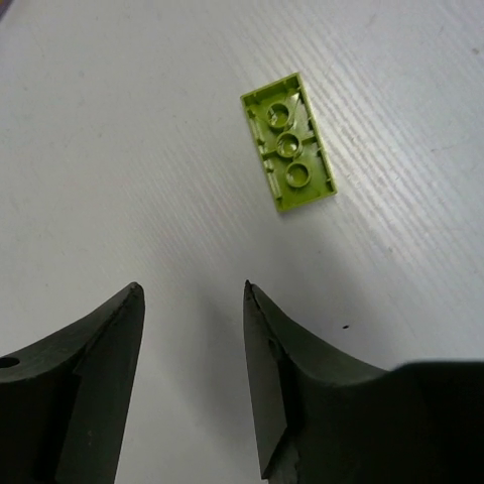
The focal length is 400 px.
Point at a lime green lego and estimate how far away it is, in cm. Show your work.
Pixel: (277, 108)
Edge pixels: (269, 85), (308, 202)
Apparent size = √((308 - 269)² + (202 - 85)²) = 123 px
Real size ≈ 6.4 cm
Depth = focal length · real size / apparent size = 400 · 6.4 / 123 = 20.8 cm
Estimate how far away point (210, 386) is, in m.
0.253
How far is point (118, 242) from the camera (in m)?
0.259
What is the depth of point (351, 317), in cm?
22.4
